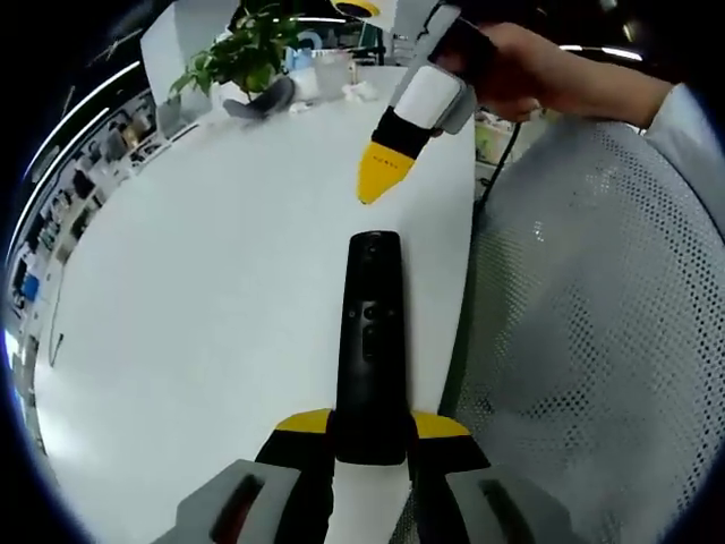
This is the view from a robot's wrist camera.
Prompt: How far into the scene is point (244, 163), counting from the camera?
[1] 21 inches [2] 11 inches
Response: 2

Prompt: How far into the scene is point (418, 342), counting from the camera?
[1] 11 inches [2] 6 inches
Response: 2

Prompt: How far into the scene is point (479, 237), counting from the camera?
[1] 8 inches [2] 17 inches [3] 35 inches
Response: 1

